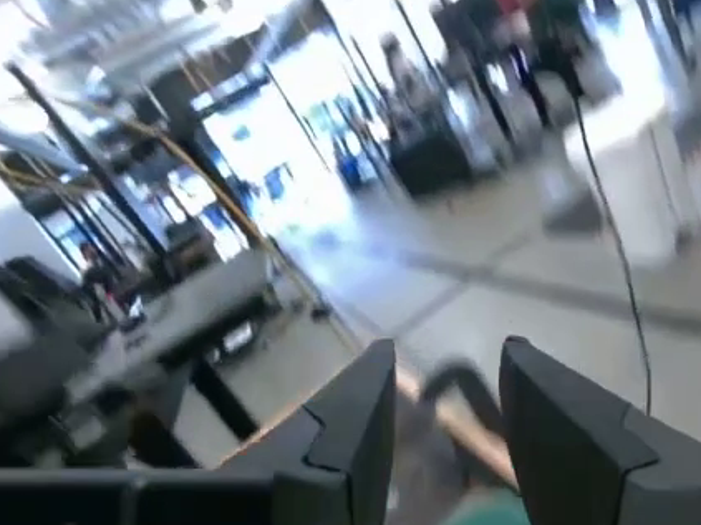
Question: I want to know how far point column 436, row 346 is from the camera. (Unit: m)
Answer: 2.52

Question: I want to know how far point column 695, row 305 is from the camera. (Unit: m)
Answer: 1.74

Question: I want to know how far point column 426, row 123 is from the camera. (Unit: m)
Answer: 4.77

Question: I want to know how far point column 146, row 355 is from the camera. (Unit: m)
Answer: 1.04

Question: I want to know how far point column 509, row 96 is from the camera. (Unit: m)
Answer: 4.45

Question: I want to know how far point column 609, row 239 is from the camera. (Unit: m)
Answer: 2.47

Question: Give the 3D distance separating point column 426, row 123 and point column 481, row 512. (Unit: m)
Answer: 4.68

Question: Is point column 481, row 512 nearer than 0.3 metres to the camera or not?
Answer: no

